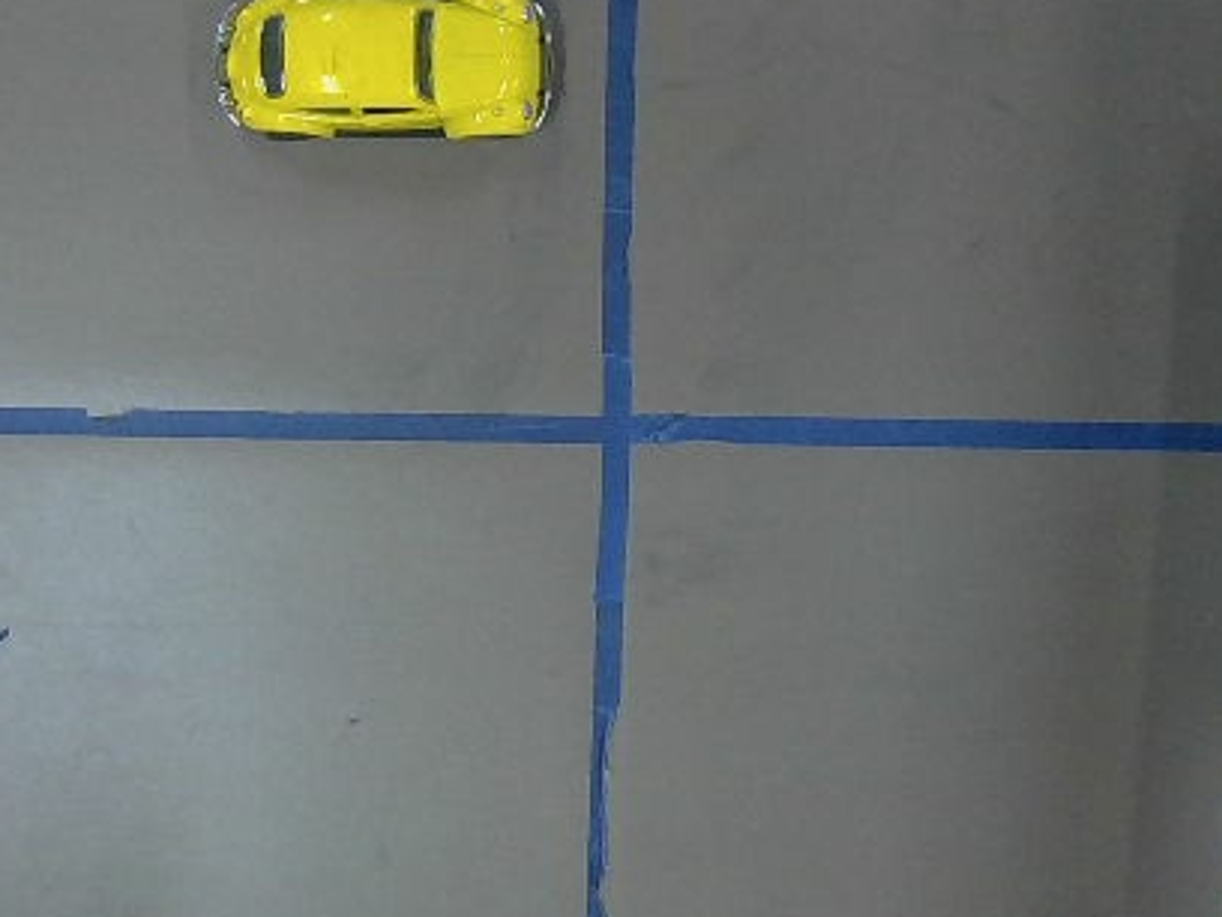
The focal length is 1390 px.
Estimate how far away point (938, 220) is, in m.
0.488
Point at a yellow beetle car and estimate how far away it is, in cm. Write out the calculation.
Position in the image: (318, 67)
Endpoints: (220, 65), (549, 65)
Span in pixels = 549 - 220 = 329 px
Actual span ≈ 11.1 cm
Depth = focal length · actual span / span in pixels = 1390 · 11.1 / 329 = 46.9 cm
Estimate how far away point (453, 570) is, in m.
0.509
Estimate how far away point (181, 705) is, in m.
0.519
